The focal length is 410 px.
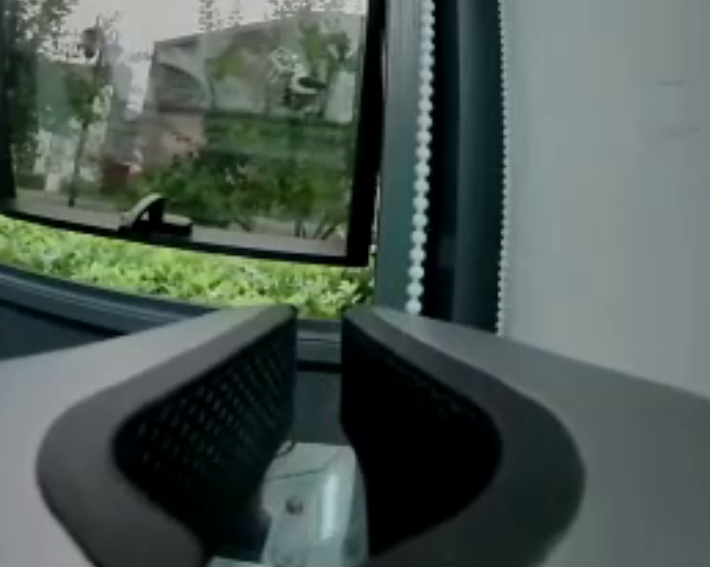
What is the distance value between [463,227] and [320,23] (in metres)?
0.389

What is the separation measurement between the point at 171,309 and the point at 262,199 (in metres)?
0.330

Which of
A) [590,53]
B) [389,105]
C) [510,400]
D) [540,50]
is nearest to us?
[510,400]

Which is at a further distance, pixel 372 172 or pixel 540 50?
pixel 372 172

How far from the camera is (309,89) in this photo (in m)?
0.531

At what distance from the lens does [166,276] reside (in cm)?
79.3

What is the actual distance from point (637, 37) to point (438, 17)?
7.82 inches

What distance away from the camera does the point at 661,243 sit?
0.137 meters

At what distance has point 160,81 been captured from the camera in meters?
0.516

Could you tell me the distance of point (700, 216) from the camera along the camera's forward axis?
11.6cm

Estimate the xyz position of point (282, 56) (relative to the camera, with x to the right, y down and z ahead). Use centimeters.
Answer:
(-10.1, -30.5, 50.4)

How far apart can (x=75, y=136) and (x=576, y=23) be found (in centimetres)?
69.3

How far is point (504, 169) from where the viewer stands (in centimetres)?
26.7

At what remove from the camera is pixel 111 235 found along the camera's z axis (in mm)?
636

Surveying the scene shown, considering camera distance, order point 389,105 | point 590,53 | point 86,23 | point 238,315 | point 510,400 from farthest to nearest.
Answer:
1. point 86,23
2. point 389,105
3. point 590,53
4. point 238,315
5. point 510,400

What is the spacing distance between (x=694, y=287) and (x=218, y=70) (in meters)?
0.578

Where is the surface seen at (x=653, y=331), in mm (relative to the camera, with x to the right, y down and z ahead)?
(108, 25, 144)

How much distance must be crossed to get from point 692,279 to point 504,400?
9.8cm

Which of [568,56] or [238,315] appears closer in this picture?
[238,315]

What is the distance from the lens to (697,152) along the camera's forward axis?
113mm

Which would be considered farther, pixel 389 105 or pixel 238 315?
pixel 389 105

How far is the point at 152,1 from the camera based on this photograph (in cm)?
45.0

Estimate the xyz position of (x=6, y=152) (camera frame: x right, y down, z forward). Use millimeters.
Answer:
(-599, -173, 560)
